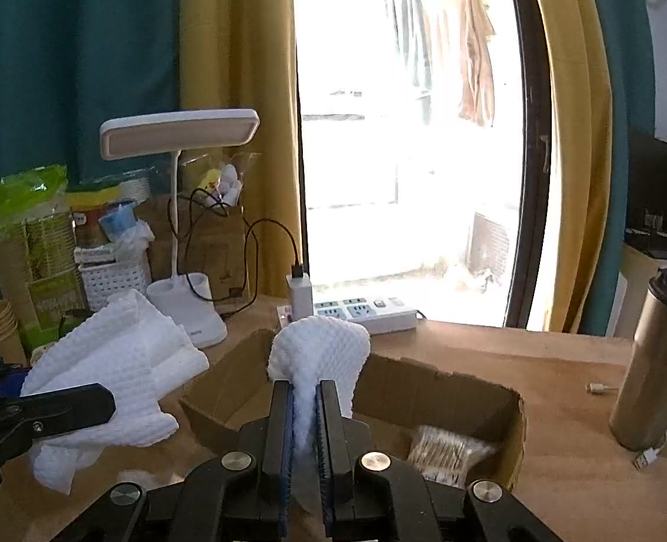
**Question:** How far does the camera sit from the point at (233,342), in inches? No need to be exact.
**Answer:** 18

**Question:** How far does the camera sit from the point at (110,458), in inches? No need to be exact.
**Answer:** 10

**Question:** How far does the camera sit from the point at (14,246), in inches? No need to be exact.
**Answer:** 14

